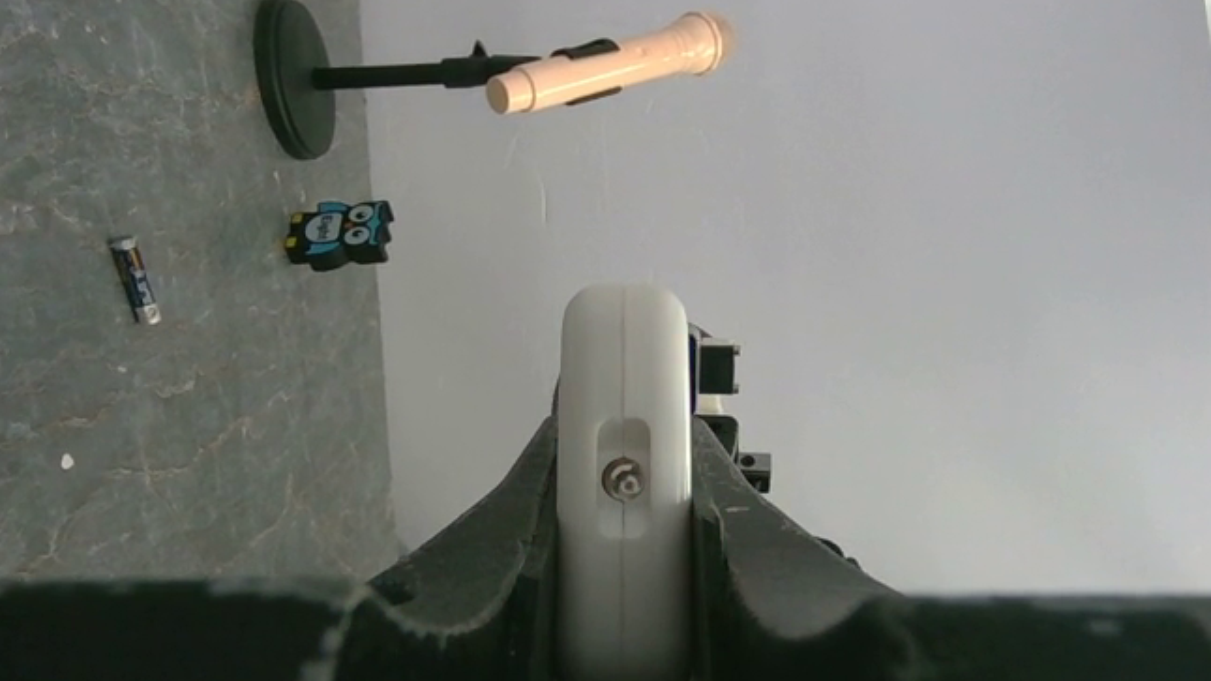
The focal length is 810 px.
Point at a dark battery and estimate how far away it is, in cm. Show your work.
Position in the image: (126, 254)
Edge pixels: (120, 236), (149, 323)
Span in the image = √((149 − 120)² + (323 − 236)²) = 92 px
Actual span ≈ 4.3 cm
Distance from the camera = focal length × actual span ÷ span in the image = 810 × 4.3 ÷ 92 = 37.9 cm
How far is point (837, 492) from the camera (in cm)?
85.9
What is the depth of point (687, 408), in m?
0.113
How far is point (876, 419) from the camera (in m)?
0.862
